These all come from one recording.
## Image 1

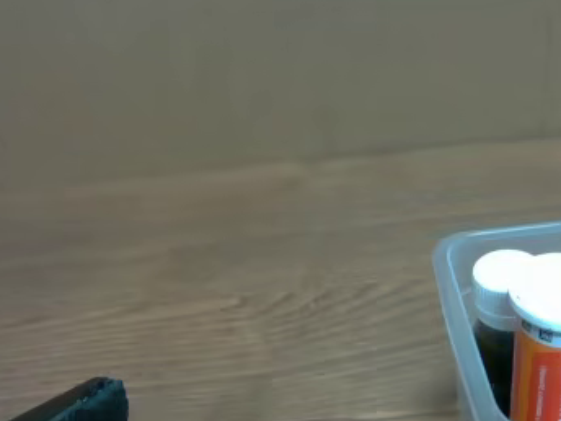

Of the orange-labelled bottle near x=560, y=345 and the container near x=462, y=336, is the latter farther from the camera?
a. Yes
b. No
a
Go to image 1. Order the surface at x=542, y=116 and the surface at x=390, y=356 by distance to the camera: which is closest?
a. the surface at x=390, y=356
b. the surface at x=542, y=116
a
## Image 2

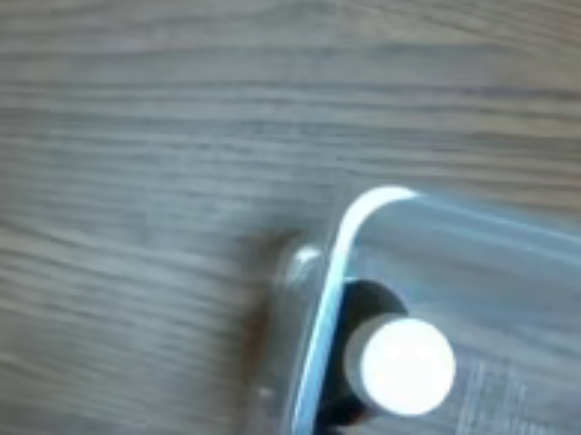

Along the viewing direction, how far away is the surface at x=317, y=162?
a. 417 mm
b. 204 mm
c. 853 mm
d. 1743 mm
a
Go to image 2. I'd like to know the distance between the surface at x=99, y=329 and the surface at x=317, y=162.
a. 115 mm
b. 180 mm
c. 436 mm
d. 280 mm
a
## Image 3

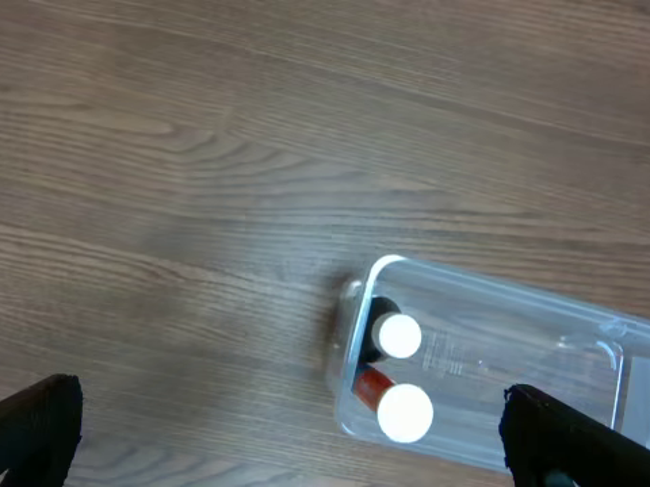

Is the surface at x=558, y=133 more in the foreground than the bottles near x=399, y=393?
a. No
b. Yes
a
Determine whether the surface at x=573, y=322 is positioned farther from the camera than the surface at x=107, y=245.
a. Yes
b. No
a
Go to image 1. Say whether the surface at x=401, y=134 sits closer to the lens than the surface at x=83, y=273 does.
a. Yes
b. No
b
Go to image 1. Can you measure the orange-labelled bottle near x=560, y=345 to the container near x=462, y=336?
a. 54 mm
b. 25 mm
a
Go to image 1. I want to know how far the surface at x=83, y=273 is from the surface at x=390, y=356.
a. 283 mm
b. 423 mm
a
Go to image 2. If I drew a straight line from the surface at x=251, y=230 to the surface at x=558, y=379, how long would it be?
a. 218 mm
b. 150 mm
b
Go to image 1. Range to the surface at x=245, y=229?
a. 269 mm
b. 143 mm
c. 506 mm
c
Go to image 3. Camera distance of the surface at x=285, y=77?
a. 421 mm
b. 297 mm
a
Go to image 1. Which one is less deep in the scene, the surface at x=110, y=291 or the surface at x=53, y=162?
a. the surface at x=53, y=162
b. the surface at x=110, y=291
b
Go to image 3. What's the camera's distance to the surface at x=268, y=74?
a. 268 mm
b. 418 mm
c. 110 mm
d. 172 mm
b
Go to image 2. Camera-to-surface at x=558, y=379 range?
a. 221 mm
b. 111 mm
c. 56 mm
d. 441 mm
d
